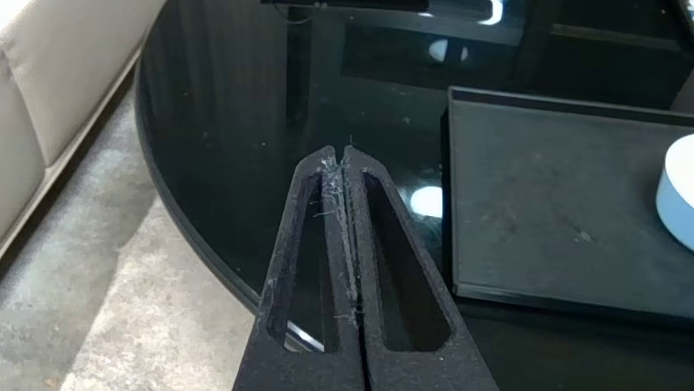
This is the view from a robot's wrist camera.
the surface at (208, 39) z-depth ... 26.6 in
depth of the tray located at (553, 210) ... 20.6 in
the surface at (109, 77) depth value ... 43.1 in
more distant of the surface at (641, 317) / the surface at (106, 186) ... the surface at (106, 186)
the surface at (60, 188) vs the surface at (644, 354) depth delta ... 25.6 in
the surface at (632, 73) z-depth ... 27.5 in
